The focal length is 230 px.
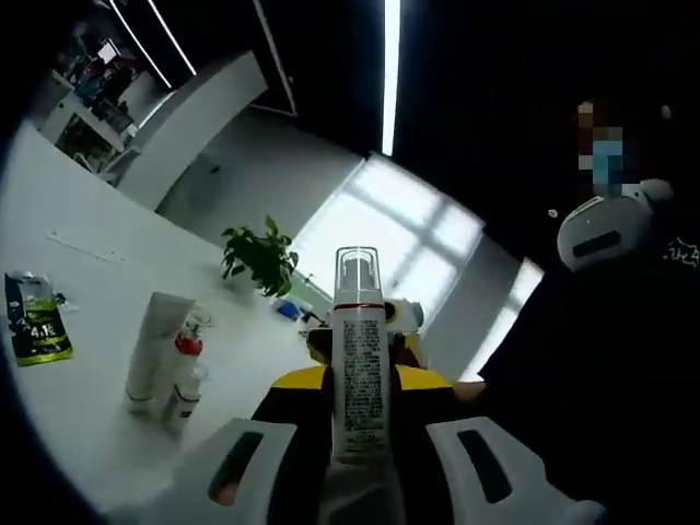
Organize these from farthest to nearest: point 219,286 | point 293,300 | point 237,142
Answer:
point 237,142, point 293,300, point 219,286

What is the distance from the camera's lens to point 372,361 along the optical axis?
102 mm

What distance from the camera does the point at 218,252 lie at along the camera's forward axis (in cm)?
130.8

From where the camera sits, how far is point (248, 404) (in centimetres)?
34.5

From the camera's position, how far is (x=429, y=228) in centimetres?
253.7

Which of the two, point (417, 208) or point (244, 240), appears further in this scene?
point (417, 208)

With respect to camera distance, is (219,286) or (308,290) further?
(308,290)

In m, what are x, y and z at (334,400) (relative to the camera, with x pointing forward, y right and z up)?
(0.092, -0.009, -0.064)

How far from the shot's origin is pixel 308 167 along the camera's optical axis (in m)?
2.757

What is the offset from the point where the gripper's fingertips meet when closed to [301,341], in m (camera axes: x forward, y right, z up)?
(0.833, -0.232, -0.304)

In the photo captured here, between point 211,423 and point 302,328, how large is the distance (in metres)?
0.972

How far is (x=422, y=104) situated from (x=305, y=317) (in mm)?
2180

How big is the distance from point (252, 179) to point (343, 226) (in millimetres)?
1423

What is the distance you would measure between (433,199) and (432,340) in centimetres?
163.1

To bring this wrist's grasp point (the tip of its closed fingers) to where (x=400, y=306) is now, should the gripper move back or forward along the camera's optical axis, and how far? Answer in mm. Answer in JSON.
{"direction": "forward", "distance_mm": 136}

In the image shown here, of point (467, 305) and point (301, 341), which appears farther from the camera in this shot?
point (467, 305)

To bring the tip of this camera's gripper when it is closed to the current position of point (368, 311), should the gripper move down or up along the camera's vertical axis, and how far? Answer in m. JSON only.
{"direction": "up", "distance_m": 0.025}

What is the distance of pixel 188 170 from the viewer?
109.25 inches

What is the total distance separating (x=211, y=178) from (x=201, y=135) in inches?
29.46

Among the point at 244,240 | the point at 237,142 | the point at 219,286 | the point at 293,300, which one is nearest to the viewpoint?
the point at 219,286

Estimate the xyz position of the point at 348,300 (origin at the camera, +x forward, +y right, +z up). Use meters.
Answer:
(0.122, -0.003, -0.021)

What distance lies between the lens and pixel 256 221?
2.583 m

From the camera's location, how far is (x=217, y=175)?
8.987ft

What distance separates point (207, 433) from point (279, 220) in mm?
2580

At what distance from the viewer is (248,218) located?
2591 millimetres

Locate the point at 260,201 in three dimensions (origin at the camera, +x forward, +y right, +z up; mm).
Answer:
(2641, -1165, 740)

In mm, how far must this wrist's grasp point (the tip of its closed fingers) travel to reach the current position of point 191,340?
204
